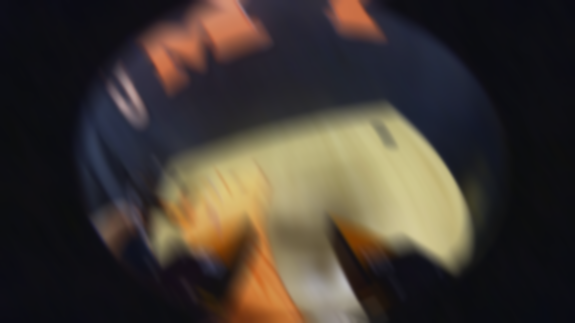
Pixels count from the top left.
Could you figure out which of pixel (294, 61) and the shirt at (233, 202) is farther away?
the shirt at (233, 202)
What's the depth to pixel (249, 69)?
28.7 cm
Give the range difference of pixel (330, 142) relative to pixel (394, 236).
22.5 cm
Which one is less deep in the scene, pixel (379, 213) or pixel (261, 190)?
pixel (379, 213)
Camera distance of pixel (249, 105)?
39.4 cm
